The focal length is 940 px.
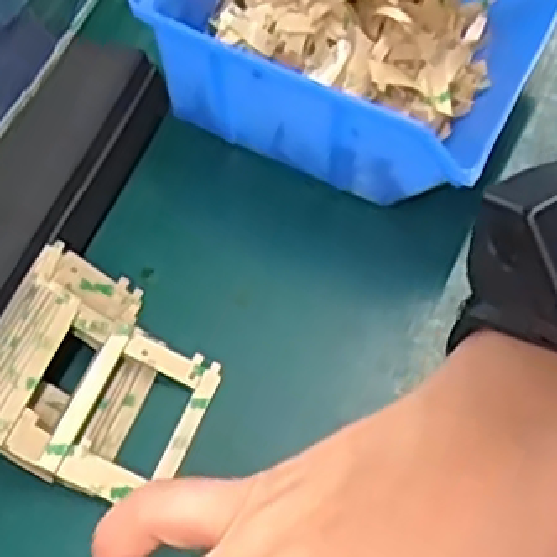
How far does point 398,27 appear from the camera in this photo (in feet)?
1.13

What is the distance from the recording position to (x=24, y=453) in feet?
0.97

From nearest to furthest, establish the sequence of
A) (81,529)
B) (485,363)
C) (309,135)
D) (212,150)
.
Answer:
(485,363) → (81,529) → (309,135) → (212,150)

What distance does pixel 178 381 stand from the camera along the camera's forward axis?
32.0 centimetres

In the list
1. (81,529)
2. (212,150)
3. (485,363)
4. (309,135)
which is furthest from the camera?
(212,150)

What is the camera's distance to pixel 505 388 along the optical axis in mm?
223

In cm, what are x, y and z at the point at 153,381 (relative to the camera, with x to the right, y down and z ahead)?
(-4.2, 3.5, 32.0)

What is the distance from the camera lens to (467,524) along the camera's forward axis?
21.7 cm

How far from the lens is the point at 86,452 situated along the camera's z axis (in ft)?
0.99

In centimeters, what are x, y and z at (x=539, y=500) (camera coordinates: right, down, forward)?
(6.1, 5.1, 21.7)

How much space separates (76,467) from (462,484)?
0.439 ft

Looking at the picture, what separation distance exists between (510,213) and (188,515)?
11.7 centimetres

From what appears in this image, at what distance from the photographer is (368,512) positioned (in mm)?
225

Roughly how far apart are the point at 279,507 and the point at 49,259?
12.8cm

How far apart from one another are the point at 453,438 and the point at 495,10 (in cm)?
22.3

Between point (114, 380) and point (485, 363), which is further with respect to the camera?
point (114, 380)

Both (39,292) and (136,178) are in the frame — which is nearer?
(39,292)

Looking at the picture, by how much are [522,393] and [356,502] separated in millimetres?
48

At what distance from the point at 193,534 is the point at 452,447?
70 mm

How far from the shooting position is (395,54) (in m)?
0.35

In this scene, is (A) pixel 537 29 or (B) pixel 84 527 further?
(A) pixel 537 29

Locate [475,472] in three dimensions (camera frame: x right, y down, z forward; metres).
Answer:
(0.046, 0.045, 0.220)

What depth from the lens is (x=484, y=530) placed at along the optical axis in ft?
0.71
